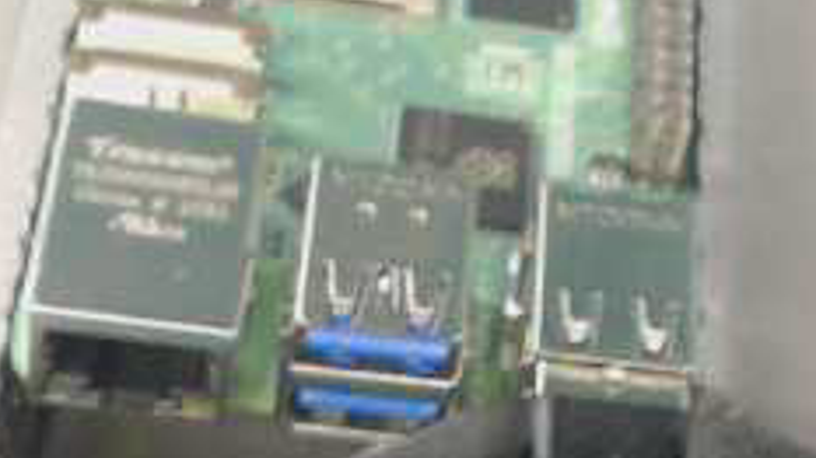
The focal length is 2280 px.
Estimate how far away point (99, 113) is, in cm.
18.2
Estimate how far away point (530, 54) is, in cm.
21.0
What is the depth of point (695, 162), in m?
0.210
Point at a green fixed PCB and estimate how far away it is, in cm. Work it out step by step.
Pixel: (376, 68)
Edges: (75, 31), (692, 88)
Span in pixels = sqrt((692 - 75)^2 + (88 - 31)^2) = 620 px
Physical span: about 5.5 cm
Distance = focal length * physical span / span in pixels = 2280 * 5.5 / 620 = 20.2 cm
